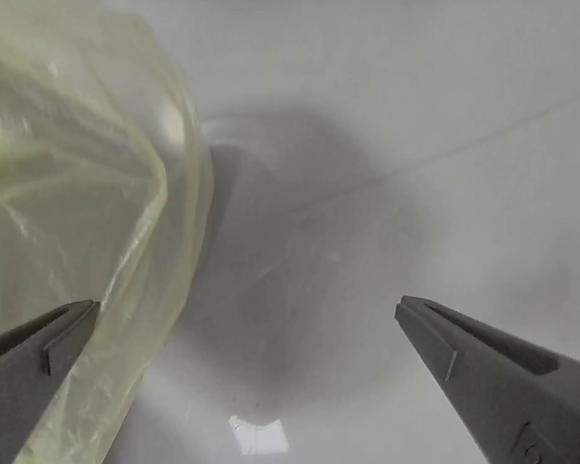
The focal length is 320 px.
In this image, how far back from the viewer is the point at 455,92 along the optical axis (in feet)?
0.851

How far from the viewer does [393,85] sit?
10.51 inches

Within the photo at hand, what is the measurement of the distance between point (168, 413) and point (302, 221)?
0.264m

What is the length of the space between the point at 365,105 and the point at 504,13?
18.1cm

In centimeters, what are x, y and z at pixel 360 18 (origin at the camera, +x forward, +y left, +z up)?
(26.3, -7.5, 20.1)

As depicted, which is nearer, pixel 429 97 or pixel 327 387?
pixel 429 97

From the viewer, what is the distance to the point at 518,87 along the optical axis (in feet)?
0.818

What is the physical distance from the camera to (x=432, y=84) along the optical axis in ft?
0.858

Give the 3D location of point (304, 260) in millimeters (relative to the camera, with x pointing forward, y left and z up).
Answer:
(296, -13, -25)

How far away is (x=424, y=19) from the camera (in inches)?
10.02

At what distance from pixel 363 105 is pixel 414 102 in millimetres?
48

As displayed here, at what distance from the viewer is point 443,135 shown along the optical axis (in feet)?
0.872

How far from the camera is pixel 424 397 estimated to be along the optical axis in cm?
29.3

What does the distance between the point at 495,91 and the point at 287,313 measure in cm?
28.0

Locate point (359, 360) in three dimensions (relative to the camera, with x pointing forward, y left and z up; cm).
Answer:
(29.8, -6.5, -11.9)

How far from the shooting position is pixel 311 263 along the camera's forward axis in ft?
0.968

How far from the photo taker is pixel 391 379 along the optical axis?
0.295 meters

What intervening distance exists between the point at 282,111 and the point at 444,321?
0.244 m

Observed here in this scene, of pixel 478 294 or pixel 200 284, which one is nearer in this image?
pixel 478 294

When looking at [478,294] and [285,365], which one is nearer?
[478,294]

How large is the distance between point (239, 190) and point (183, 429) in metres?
0.275
